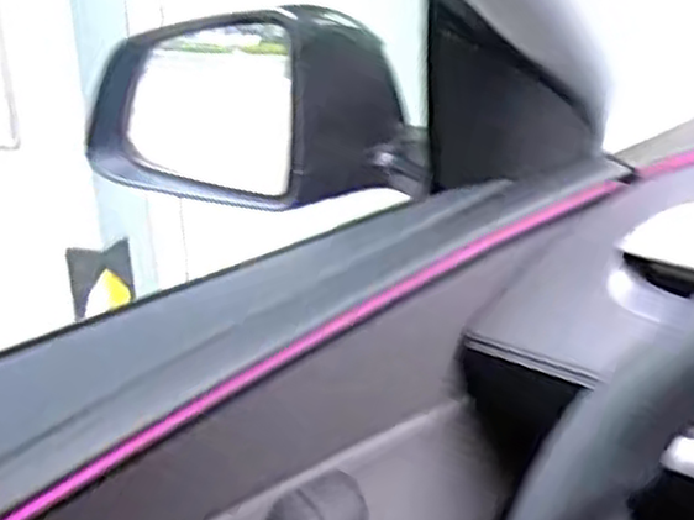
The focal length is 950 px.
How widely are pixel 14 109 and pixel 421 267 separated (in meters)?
1.172

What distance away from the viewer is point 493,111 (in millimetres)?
603

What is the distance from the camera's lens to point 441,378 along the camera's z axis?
586 mm

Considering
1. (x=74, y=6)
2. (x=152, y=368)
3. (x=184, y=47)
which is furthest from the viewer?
(x=74, y=6)

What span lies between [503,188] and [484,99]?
0.195ft

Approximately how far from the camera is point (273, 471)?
0.517 m

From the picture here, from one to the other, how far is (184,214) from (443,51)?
1.168 m

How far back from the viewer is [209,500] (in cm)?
48.7

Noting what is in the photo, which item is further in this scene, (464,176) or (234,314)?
(464,176)

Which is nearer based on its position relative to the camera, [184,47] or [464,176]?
[464,176]

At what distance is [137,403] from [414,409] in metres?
0.204

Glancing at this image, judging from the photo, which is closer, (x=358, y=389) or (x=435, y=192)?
(x=358, y=389)

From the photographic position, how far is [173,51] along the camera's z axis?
1.141 metres

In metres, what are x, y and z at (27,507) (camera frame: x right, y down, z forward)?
(-0.129, 0.100, 0.393)

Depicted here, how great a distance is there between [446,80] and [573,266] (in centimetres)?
13.7

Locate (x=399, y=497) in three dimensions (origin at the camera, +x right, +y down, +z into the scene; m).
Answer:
(0.032, 0.145, 0.599)

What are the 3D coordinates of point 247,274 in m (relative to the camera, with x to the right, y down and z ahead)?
(-0.056, 0.008, 0.535)

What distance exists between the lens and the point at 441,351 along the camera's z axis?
57.4 cm

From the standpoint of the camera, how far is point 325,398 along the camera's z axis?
521 millimetres

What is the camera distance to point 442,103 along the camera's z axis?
60.1 centimetres

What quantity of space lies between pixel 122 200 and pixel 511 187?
1097 millimetres

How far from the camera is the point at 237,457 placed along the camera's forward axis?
49.0 cm

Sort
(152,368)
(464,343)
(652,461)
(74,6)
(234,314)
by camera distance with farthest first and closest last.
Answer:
(74,6), (464,343), (234,314), (152,368), (652,461)
